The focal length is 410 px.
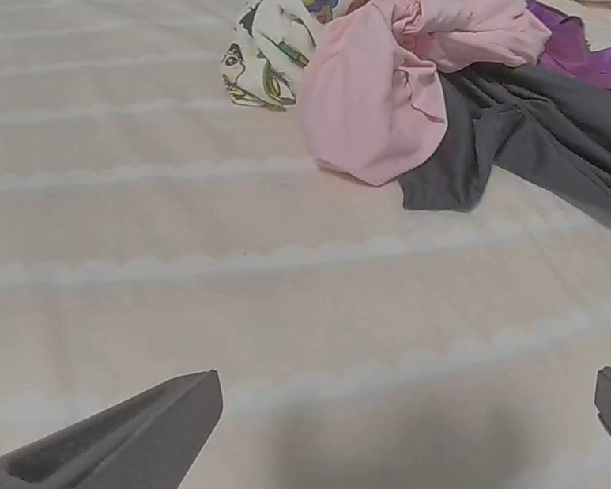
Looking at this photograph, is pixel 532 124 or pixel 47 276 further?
pixel 532 124

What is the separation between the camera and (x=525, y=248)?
25.3 cm

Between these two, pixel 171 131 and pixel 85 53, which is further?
pixel 85 53

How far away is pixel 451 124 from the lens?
288mm

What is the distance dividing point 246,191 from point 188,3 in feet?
1.016

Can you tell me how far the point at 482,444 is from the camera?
18.3 cm

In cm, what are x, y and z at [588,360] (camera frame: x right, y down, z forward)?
(16.2, 7.5, 20.4)

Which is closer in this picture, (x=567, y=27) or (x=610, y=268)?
(x=610, y=268)

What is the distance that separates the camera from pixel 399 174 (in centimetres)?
27.4

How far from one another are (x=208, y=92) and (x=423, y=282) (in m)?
0.236

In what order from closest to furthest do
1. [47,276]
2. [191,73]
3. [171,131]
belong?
[47,276] < [171,131] < [191,73]

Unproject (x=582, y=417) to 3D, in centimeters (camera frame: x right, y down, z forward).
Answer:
(14.4, 10.1, 18.5)

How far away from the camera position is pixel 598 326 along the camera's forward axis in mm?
216

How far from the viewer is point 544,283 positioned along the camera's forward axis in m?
0.237

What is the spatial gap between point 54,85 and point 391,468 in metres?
0.392

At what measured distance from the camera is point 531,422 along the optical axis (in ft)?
0.613

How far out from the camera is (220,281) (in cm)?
23.6

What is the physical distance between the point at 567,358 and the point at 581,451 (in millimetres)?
54

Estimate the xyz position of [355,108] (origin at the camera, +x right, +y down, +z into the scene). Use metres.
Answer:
(0.030, -0.088, 0.255)

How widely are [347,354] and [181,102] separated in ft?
0.785

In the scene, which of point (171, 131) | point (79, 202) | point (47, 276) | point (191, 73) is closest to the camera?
point (47, 276)

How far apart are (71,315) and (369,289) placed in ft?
0.546

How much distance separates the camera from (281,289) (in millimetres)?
235
